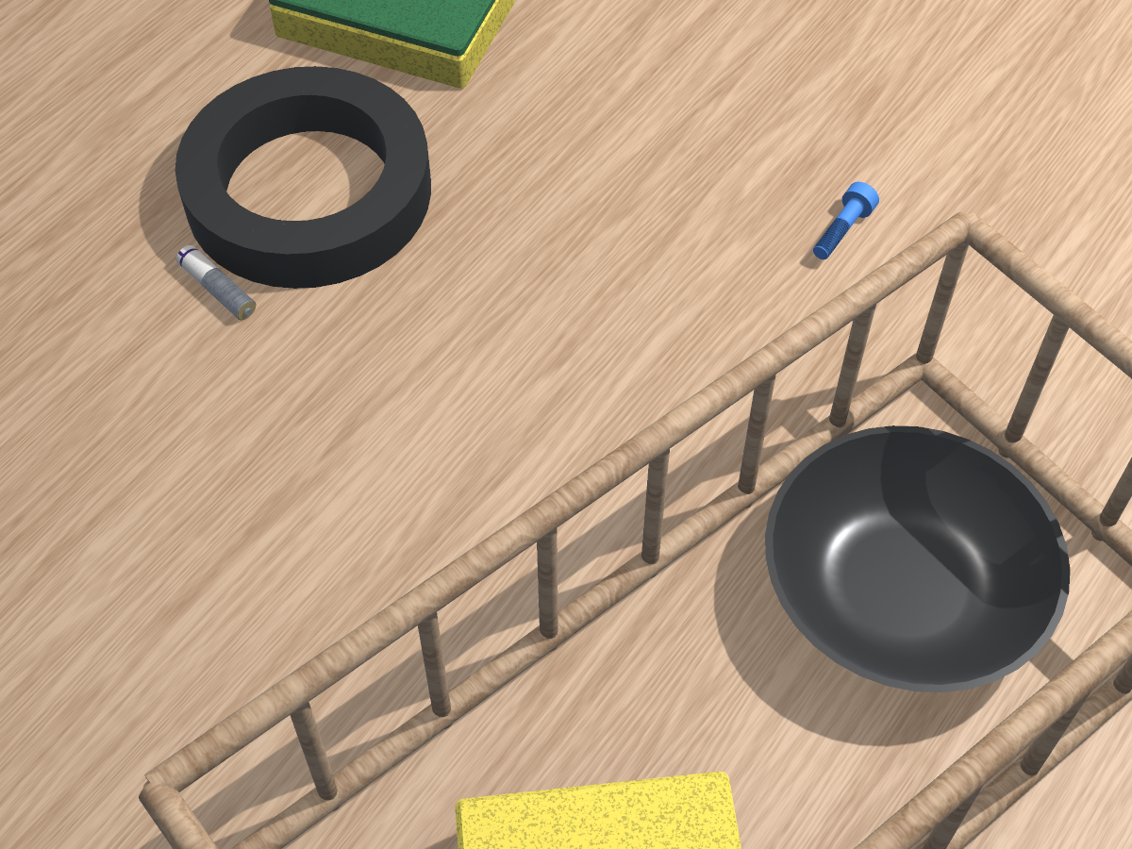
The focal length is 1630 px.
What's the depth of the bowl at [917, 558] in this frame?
About 641 millimeters.
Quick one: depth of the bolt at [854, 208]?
Around 731 millimeters.
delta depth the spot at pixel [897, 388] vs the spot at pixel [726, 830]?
That's about 126 millimeters.
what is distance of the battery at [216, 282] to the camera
Its depth is about 710 millimeters.
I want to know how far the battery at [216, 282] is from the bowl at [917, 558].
I get 320 millimeters.
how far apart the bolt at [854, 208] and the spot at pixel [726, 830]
About 305 millimeters apart.
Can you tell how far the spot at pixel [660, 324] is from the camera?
I'd estimate 710 millimeters.
